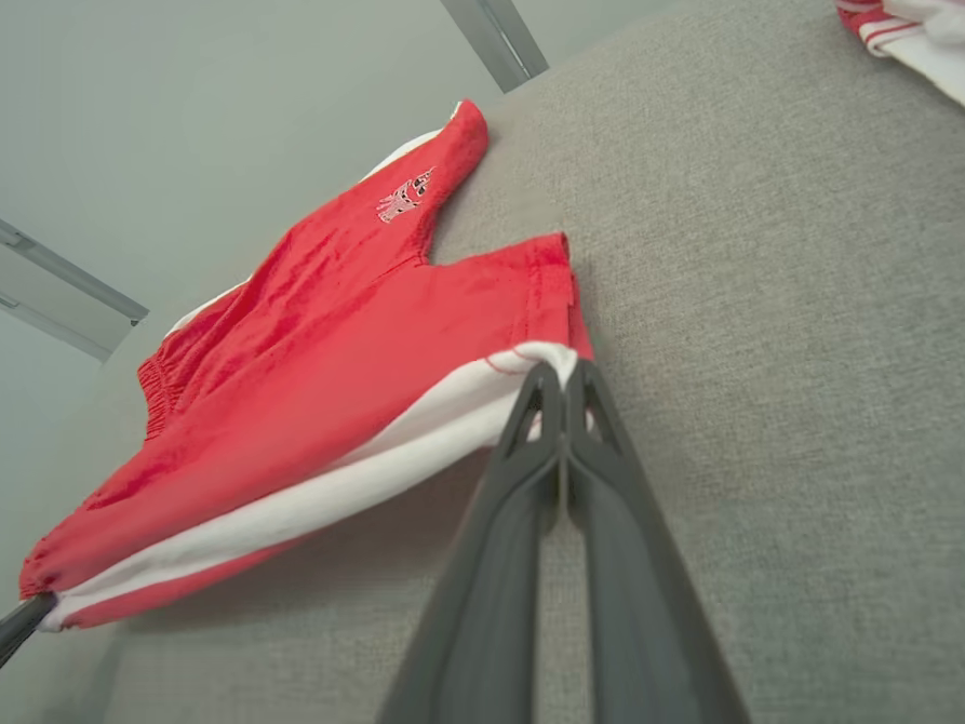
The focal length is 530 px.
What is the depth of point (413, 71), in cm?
72.2
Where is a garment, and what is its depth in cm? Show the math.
Pixel: (322, 363)
Edges: (41, 591), (514, 245)
Apparent size = √((514 − 41)² + (591 − 245)²) = 586 px
True size ≈ 27.9 cm
Depth = focal length × true size / apparent size = 530 × 27.9 / 586 = 25.2 cm
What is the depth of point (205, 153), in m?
0.830
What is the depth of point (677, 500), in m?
0.161
